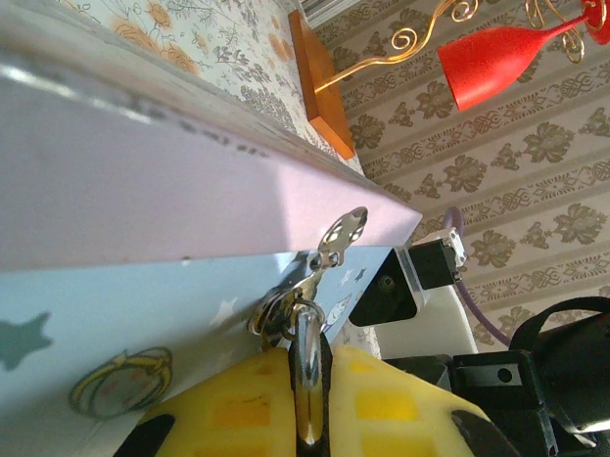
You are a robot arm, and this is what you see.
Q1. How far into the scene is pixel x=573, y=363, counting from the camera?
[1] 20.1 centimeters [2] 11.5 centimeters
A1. [1]

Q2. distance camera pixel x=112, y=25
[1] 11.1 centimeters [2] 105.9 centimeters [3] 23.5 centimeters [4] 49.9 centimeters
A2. [3]

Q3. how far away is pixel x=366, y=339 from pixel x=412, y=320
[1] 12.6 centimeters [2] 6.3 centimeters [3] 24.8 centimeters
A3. [3]

